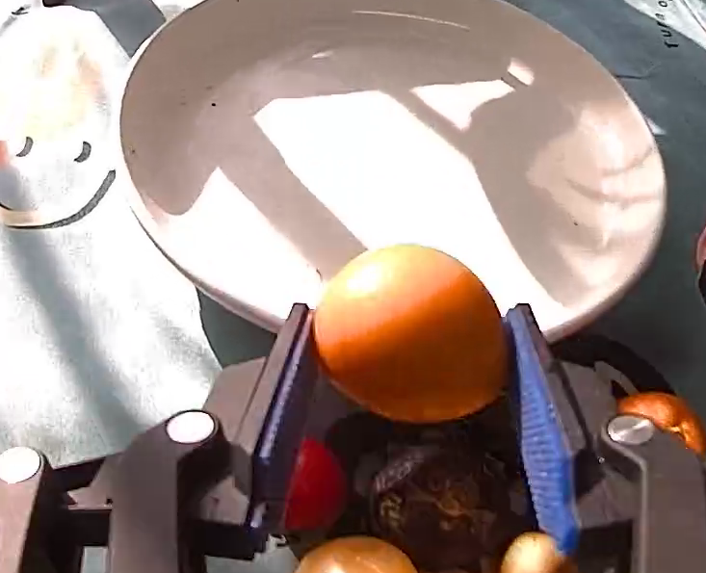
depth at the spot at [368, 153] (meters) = 0.272
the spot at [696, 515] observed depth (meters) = 0.062
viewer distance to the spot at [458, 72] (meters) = 0.315
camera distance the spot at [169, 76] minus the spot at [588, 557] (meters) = 0.190
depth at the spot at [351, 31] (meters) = 0.316
